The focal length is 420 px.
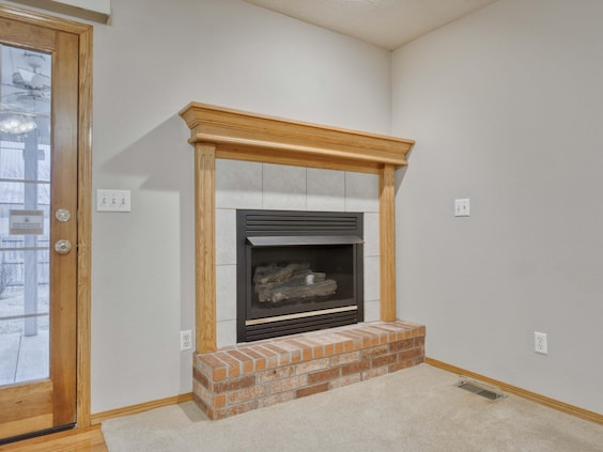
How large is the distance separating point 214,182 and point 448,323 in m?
1.86

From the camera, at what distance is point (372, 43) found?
10.9ft

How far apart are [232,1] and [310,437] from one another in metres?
2.58

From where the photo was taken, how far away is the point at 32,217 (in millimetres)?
2141

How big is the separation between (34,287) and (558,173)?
284 cm

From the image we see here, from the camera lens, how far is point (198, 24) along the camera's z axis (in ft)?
8.46

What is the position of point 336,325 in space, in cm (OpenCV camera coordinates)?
(25, 72, 302)

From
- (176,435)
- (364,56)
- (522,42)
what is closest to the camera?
(176,435)

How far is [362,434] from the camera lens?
2.02 meters

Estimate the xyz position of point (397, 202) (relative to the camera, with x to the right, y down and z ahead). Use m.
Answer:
(0.76, -0.19, 3.33)

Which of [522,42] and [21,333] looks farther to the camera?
[522,42]

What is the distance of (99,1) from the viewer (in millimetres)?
2219

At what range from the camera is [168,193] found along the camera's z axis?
2457mm

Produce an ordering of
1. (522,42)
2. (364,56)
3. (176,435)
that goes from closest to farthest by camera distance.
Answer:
(176,435) < (522,42) < (364,56)

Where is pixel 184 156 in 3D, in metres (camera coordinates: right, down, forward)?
(-0.69, -0.41, 2.52)

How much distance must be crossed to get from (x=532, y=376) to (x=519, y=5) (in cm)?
222

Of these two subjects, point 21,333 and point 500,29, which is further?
point 500,29

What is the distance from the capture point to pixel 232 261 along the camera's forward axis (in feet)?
8.64

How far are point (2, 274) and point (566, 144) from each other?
298 cm

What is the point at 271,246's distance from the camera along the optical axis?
111 inches

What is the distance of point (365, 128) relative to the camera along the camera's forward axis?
329 centimetres

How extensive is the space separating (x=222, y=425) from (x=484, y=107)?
246cm

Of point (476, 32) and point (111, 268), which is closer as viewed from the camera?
point (111, 268)
